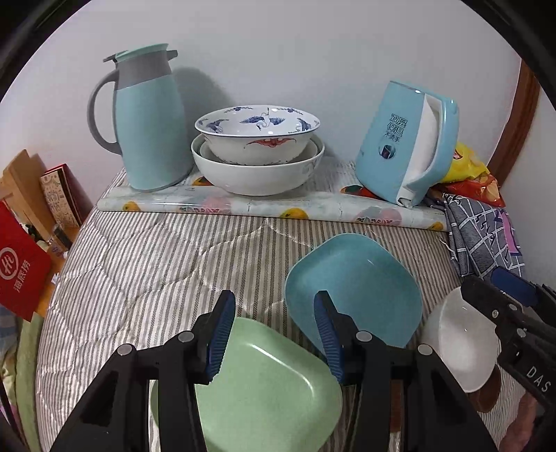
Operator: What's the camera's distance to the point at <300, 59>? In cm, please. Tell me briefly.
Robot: Roughly 26.6 cm.
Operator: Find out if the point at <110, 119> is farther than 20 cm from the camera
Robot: Yes.
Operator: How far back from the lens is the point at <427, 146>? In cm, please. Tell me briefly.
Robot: Around 21.3 cm.
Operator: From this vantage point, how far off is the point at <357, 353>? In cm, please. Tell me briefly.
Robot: About 7.1 cm from the camera.
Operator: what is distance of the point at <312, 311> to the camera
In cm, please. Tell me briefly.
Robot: Its depth is about 20.9 cm.
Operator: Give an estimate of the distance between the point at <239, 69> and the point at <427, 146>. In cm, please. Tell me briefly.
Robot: I'd say 32.5 cm.
